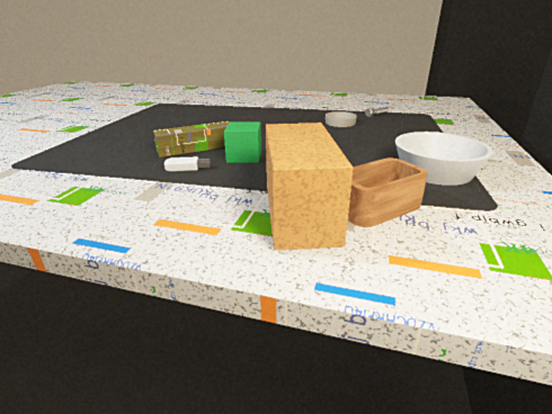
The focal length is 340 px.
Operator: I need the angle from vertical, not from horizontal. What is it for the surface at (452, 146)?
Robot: about 21 deg
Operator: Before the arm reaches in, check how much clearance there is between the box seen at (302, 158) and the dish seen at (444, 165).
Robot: about 99 mm
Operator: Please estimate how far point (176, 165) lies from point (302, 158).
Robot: about 211 mm
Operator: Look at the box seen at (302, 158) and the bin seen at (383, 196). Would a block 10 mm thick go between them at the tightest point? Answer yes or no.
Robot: no
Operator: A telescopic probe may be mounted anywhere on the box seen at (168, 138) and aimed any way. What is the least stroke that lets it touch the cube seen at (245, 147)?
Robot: about 20 mm
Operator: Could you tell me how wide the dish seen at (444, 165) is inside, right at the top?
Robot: about 94 mm
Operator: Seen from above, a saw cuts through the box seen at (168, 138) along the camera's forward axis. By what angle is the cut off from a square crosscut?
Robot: about 25 deg
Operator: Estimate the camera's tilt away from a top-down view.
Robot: about 61 deg
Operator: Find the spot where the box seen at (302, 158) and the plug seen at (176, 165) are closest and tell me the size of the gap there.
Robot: about 89 mm
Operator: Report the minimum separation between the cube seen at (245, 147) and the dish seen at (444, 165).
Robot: about 167 mm
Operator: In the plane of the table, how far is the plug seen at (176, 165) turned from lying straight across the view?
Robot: about 5 deg
